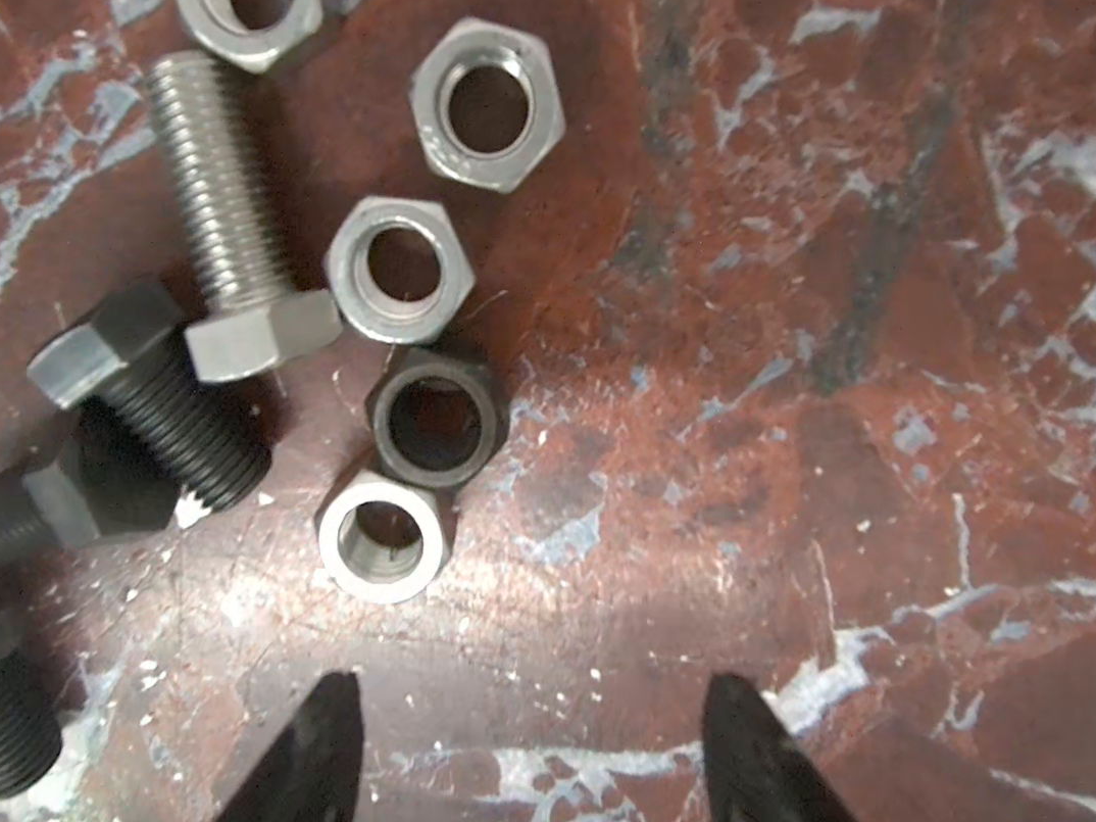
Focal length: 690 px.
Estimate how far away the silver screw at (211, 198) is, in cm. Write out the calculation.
Actual span ≈ 5.0 cm
Edges: (158, 61), (276, 366)
Span in the image = √((276 - 158)² + (366 - 61)²) = 327 px
Depth = focal length × actual span / span in the image = 690 × 5.0 / 327 = 10.6 cm
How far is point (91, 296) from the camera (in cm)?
13.4
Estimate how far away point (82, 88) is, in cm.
12.5
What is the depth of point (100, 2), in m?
0.12
